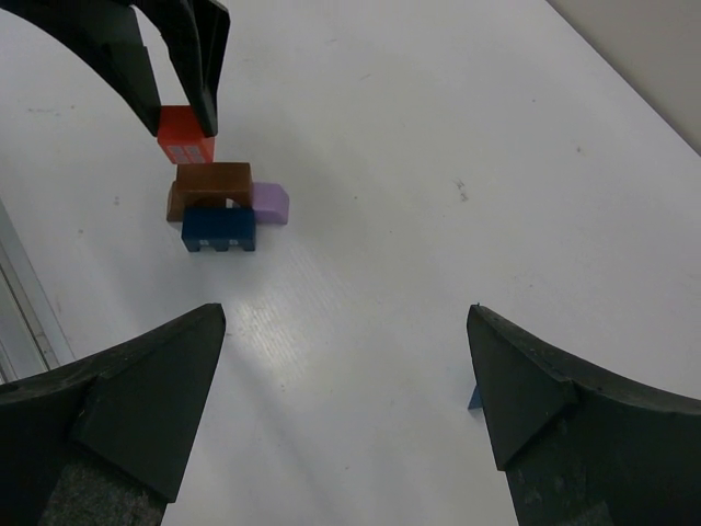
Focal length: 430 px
depth check: the small red wooden cube located at (x=184, y=136) beyond the point at (x=44, y=50)? Yes or no? Answer: no
If I'm looking through this camera, how far away is the point at (x=290, y=63)? No need to be exact. Don't use digits. Answer: forty-eight centimetres
Estimate the distance from the camera to the point at (x=371, y=176). No need to be exact. Don't use digits. Answer: forty-four centimetres
Please tell me the depth of the point at (x=510, y=151) as seen from the camera. No need to be exact. Don't use digits. Answer: forty-eight centimetres
For this image, determine the depth of the point at (x=36, y=359). No need to be exact. Don't use digits. Answer: thirty-four centimetres
is the point at (x=108, y=327) nearer to camera compared to the point at (x=613, y=218)
Yes or no? Answer: yes
How far off is the point at (x=510, y=151) from the point at (x=108, y=327)? No need to be exact. Don't use digits. Answer: forty-four centimetres
distance the point at (x=371, y=176) and the point at (x=613, y=218)
No need to be exact. Don't use digits. Answer: twenty-seven centimetres
